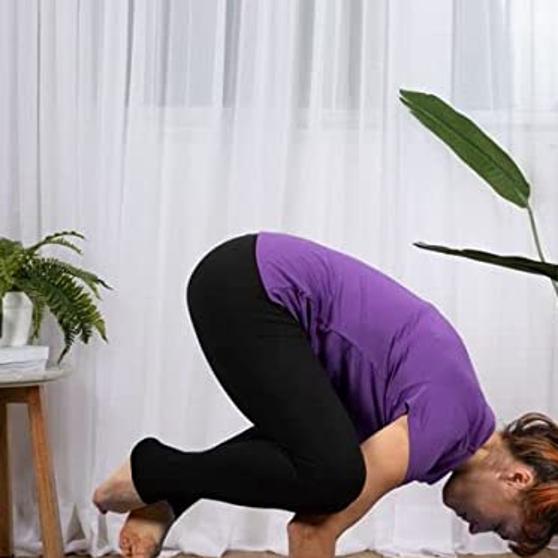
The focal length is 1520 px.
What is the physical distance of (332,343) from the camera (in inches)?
110

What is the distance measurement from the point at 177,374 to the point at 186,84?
0.74 metres

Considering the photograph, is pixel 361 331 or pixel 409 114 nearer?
pixel 361 331

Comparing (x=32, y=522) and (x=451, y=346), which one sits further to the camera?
(x=32, y=522)

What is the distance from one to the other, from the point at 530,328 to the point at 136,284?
40.2 inches

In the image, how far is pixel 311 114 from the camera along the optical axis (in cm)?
387

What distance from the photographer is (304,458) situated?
8.64ft

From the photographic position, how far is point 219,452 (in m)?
2.76

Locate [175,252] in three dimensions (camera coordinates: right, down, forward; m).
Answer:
(-0.26, -0.07, 3.87)

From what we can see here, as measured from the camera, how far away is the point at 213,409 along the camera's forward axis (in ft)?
12.7

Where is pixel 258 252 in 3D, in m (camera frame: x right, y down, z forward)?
(-0.04, -0.05, 2.82)

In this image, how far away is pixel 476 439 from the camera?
8.89 ft

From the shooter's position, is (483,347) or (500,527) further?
(483,347)

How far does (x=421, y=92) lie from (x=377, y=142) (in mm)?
170

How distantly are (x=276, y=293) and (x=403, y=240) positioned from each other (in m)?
1.18

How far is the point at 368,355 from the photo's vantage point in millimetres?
2777

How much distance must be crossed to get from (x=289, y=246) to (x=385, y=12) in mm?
1216

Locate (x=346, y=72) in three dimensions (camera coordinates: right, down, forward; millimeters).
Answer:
(172, -527, 3886)

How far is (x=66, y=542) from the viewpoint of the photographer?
12.6 ft

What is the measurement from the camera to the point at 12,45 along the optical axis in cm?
386

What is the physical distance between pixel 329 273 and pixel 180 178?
1.15 metres
